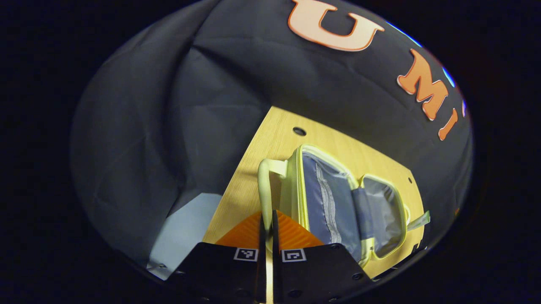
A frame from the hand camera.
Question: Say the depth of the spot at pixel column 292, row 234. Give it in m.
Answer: approximately 0.08 meters

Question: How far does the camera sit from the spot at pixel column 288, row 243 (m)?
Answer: approximately 0.07 meters

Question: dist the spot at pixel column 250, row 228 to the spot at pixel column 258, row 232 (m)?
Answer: approximately 0.01 meters

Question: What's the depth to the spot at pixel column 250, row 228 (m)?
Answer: approximately 0.09 meters

